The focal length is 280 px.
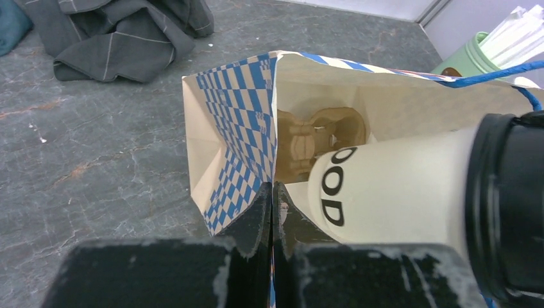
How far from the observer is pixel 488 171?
109 millimetres

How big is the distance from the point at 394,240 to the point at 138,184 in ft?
1.022

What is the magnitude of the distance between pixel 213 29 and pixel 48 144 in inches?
12.29

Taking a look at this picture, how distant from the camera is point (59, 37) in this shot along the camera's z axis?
0.360 metres

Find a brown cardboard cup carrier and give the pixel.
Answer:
[321,135]

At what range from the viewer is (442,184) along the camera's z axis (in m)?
0.122

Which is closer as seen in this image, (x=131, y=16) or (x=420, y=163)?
(x=420, y=163)

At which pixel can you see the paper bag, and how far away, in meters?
(238, 115), 0.178 meters

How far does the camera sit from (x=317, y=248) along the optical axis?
0.109 ft

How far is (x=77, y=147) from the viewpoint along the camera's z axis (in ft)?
1.117

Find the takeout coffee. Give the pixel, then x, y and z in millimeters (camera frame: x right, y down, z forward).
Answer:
[398, 186], at (61, 16, 140)

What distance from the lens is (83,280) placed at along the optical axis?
3.1 centimetres

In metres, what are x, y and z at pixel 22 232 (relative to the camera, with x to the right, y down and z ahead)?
(-0.265, 0.081, 0.287)

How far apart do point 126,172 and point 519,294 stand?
0.373 meters

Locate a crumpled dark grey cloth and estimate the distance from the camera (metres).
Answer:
(122, 38), 0.377 metres

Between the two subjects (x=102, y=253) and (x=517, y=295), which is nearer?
(x=102, y=253)

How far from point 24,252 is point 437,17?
1028 mm

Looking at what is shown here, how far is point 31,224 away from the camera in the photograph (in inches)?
11.49

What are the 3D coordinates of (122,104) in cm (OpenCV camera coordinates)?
(-21.5, -7.0, 38.4)

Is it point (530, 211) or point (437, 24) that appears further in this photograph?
point (437, 24)

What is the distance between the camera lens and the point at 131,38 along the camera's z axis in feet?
1.257

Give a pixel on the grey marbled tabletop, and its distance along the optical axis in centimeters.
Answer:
(97, 161), 34.1 centimeters
